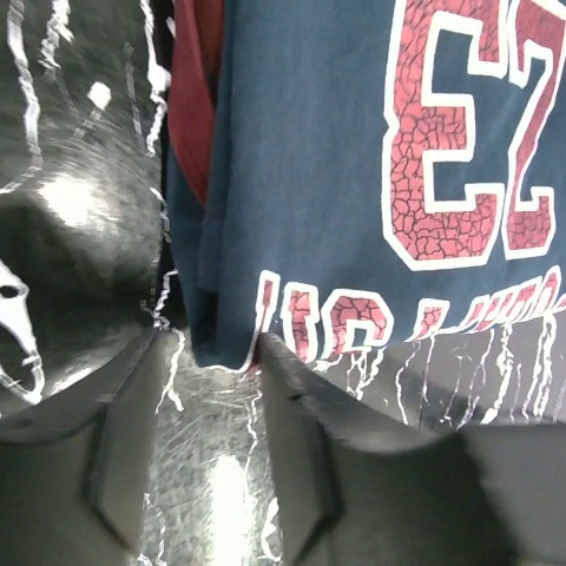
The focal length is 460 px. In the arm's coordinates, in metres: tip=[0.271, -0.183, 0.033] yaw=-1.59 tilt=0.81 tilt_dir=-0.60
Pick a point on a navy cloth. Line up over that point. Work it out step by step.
Navy cloth: at (321, 73)
Where the gripper would land: (210, 346)
Gap right in the picture ≈ 0.036 m
Gap up in the picture ≈ 0.087 m
Picture right, in the arm's axes = (cos(yaw), sin(yaw)) = (cos(-1.59), sin(-1.59)) = (-0.019, -1.000)
Picture up, in the arm's axes = (-sin(yaw), cos(yaw)) = (1.000, -0.019)
Move = gap right × picture right + gap up × picture up = 0.036 × (-0.019, -1.000) + 0.087 × (1.000, -0.019) = (0.086, -0.038) m
Target = tip + move = (0.271, -0.183) + (0.086, -0.038) = (0.357, -0.221) m
Distance to move = √(0.086² + (-0.038)²) = 0.094 m
Lined up before moving (within 0.02 m)? 0.094 ≥ 0.02, so no
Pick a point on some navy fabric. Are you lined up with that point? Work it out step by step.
Navy fabric: at (294, 195)
Where the gripper would land: (210, 346)
Gap right in the picture ≈ 0.027 m
Gap up in the picture ≈ 0.049 m
Picture right, in the arm's axes = (cos(yaw), sin(yaw)) = (cos(-1.59), sin(-1.59)) = (-0.019, -1.000)
Picture up, in the arm's axes = (-sin(yaw), cos(yaw)) = (1.000, -0.019)
Move = gap right × picture right + gap up × picture up = 0.027 × (-0.019, -1.000) + 0.049 × (1.000, -0.019) = (0.048, -0.028) m
Target = tip + move = (0.271, -0.183) + (0.048, -0.028) = (0.319, -0.211) m
Distance to move = √(0.048² + (-0.028)²) = 0.056 m
Lined up (within 0.02 m)? 0.056 ≥ 0.02, so no
